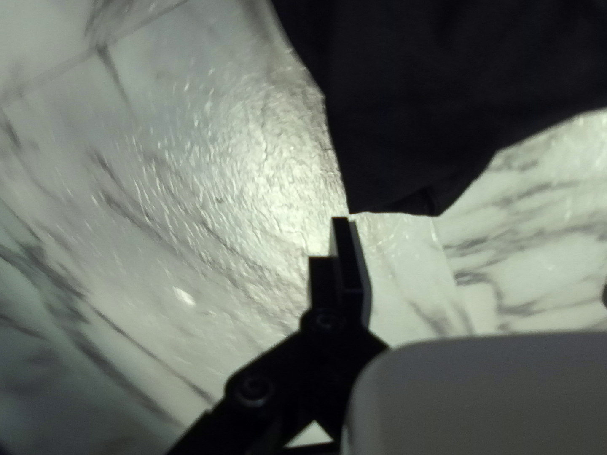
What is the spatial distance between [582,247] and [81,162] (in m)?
0.283

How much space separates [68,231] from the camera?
0.297 m

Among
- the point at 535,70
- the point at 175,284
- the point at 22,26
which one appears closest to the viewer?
the point at 535,70

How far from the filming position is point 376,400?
69 millimetres

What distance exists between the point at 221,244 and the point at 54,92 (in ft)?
0.412

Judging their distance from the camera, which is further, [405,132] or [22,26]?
[22,26]

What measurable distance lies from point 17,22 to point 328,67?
0.166 m

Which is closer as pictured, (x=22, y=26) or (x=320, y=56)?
(x=320, y=56)

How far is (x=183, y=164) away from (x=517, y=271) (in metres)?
0.196

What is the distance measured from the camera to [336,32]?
201 mm

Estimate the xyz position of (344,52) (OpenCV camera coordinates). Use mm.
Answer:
(18, -77, 203)

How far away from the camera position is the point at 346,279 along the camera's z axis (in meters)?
0.112

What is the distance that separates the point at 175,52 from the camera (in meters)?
0.230

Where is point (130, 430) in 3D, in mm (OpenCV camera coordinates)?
(-151, 178, 390)

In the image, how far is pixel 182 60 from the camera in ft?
0.759

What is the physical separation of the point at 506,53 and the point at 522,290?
133 millimetres

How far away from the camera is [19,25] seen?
0.236m

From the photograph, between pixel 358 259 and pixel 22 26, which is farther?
pixel 22 26

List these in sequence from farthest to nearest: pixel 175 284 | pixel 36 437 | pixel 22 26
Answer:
1. pixel 36 437
2. pixel 175 284
3. pixel 22 26

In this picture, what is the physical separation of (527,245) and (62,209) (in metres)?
0.279

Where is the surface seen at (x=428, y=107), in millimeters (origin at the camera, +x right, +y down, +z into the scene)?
(55, -53, 203)

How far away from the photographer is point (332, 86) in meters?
0.211

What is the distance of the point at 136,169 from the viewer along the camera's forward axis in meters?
0.265
